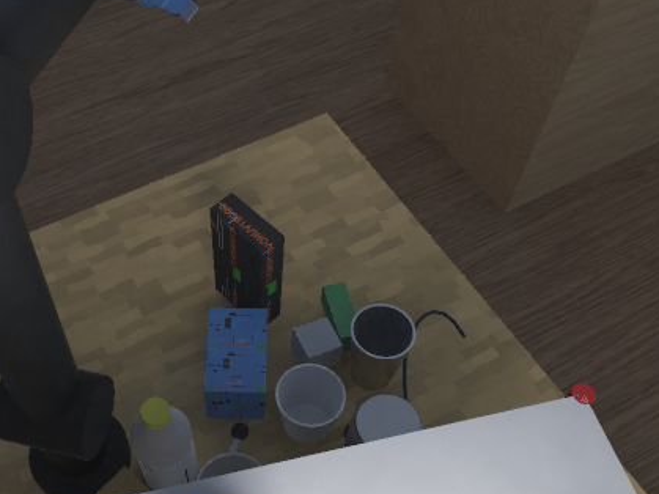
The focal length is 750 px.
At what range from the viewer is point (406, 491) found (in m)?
0.405

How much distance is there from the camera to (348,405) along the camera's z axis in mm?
945

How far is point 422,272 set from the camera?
1080mm

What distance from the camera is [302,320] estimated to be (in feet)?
3.333
